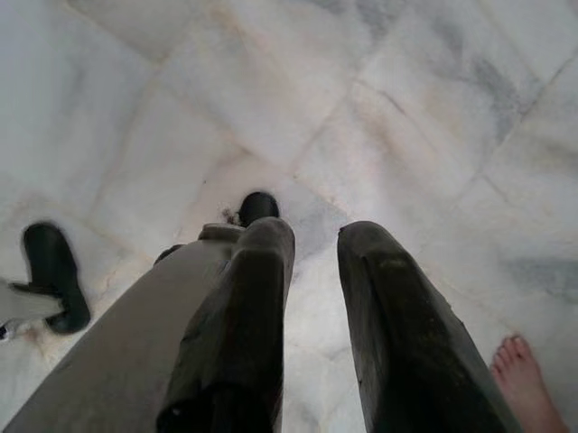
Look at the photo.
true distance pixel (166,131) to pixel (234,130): 11.2 centimetres
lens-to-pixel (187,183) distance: 62.1 centimetres
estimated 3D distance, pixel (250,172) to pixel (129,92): 23.6 centimetres
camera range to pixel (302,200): 63.9 centimetres
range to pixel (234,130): 61.5 centimetres
